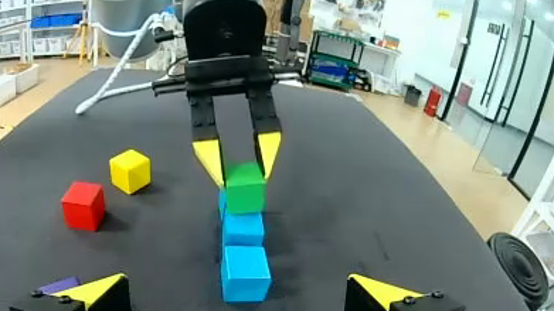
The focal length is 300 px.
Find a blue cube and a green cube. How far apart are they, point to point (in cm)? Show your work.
Blue cube: pixel (244, 269), depth ≈ 19.5 cm
Green cube: pixel (244, 177), depth ≈ 23.5 cm
Gap in the image plane ≈ 6.2 cm
Depth gap = 23.5 - 19.5 = 4.0 cm
Total distance = sqrt(gap in the image plane^2 + depth gap^2) = sqrt(6.2^2 + 4.0^2) = 7.4 cm
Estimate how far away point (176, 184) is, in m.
0.313
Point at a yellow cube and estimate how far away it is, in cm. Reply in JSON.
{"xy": [131, 167], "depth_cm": 27.3}
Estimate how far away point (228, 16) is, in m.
0.207
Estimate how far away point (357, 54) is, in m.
3.943
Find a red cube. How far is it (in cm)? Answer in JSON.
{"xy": [84, 200], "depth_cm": 22.2}
